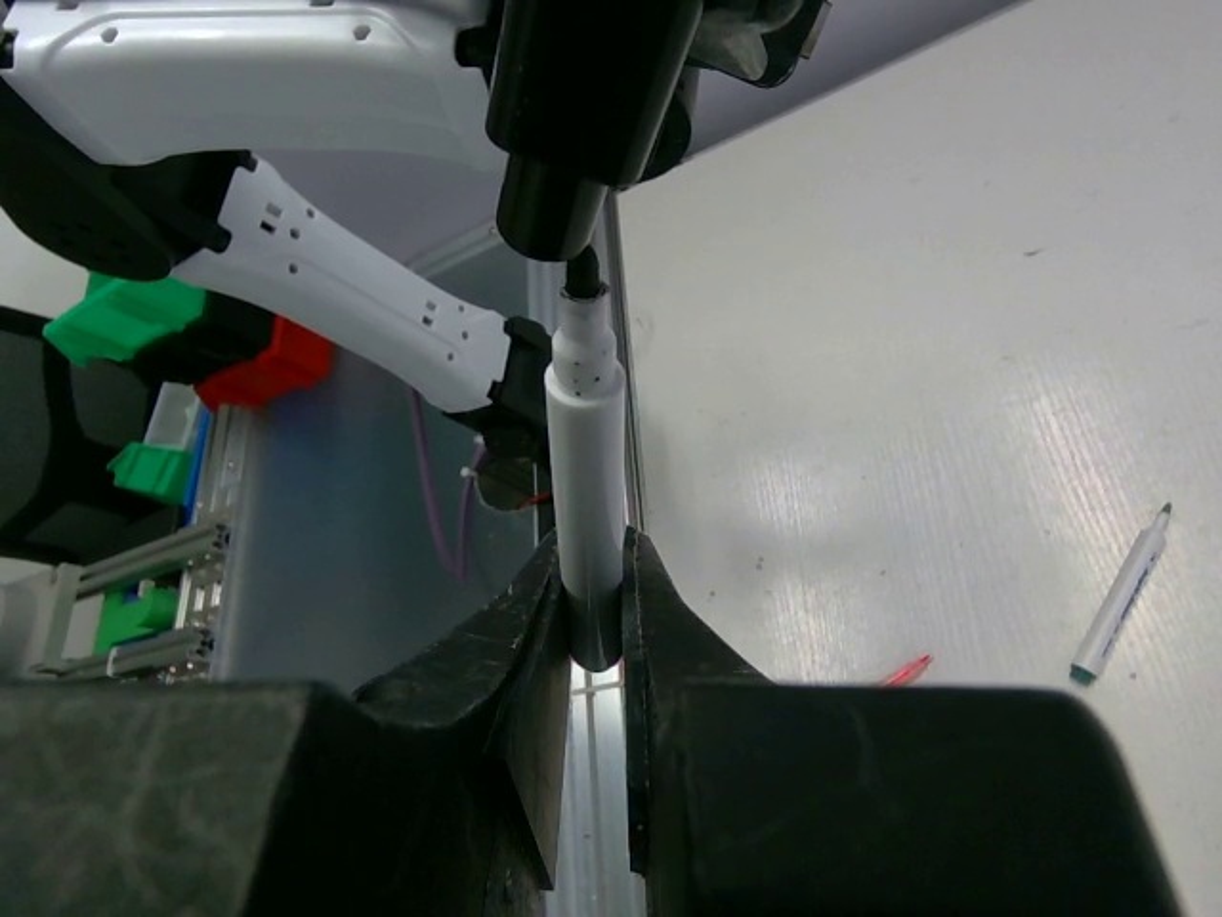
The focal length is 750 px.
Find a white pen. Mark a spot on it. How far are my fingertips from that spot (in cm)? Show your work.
Where the fingertips would meet: at (598, 548), depth ≈ 14.9 cm
White pen: at (1089, 663), depth ≈ 40.9 cm
Forward = object depth - fingertip depth = 40.9 - 14.9 = 26.0 cm
Right of the fingertips ≈ 26.0 cm
Down from the fingertips ≈ 9.6 cm
Straight-line distance = sqrt(forward^2 + right^2 + down^2) = sqrt(26.0^2 + 26.0^2 + 9.6^2) = 38.0 cm
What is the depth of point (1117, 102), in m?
0.52
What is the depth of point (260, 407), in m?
0.90
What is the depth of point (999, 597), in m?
0.45
